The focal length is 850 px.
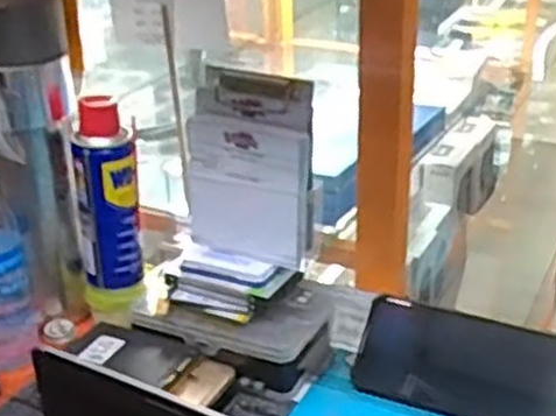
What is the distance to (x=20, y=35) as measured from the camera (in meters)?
0.669

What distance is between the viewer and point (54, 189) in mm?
743

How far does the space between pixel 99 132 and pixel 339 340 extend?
0.268m

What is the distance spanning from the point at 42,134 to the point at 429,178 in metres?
0.564

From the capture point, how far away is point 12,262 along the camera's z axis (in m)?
0.699

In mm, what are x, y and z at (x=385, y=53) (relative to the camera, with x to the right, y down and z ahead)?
(80, -115, 636)

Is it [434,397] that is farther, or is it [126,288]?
[126,288]

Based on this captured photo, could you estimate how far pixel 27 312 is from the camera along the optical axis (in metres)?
0.730

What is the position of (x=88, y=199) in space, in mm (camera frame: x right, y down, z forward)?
(-160, -7, 723)

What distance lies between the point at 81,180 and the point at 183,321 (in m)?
0.148

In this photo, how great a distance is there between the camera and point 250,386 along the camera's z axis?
672 millimetres

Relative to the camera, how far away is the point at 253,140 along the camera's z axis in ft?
2.148

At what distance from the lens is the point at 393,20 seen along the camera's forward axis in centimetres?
62.6

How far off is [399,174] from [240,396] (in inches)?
8.57

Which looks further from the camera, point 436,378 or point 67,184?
point 67,184

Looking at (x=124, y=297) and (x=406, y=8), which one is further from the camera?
(x=124, y=297)

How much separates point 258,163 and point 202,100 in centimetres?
7.3

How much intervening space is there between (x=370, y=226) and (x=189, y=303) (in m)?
0.162

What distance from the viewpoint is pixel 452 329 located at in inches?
25.90

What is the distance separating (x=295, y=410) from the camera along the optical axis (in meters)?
0.656

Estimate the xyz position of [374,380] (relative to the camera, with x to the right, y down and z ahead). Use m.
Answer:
(0.077, 0.138, 0.670)
